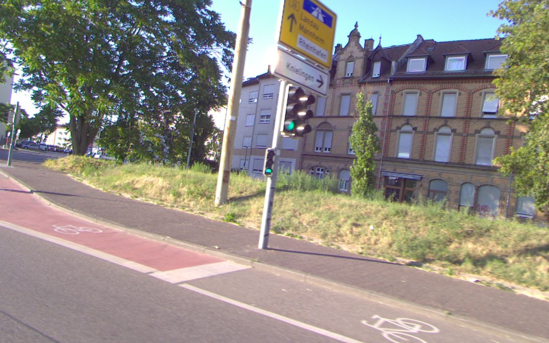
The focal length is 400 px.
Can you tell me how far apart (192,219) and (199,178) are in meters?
4.35

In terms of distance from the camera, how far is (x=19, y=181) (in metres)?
14.4

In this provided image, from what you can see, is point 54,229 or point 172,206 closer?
point 54,229

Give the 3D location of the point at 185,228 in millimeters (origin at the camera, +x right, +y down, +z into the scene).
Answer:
(-1908, 1192, 8695)

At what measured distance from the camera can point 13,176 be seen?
15.8 m

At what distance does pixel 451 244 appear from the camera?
26.7 ft

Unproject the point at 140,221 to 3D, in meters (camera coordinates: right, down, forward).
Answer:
(-2.99, 1.07, 9.02)

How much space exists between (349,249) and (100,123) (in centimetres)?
2323

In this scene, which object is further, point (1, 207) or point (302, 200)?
point (302, 200)

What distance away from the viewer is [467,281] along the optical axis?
267 inches

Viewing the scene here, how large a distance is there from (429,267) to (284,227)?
11.7 ft

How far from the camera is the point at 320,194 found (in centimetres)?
1147

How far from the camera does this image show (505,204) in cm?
2835

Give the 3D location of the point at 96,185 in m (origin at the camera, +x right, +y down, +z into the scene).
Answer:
(-6.90, 0.52, 15.73)

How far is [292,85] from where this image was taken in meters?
7.24

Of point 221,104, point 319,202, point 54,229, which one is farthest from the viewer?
point 221,104

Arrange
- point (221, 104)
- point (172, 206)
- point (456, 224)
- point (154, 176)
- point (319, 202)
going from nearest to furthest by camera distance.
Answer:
1. point (456, 224)
2. point (319, 202)
3. point (172, 206)
4. point (154, 176)
5. point (221, 104)

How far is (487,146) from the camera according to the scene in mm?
29556

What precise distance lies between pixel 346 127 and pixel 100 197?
2779 cm

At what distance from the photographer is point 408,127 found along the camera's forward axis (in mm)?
33093

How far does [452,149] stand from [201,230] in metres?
27.2

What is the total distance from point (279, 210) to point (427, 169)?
24.2 metres

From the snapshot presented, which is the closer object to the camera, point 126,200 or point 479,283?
point 479,283
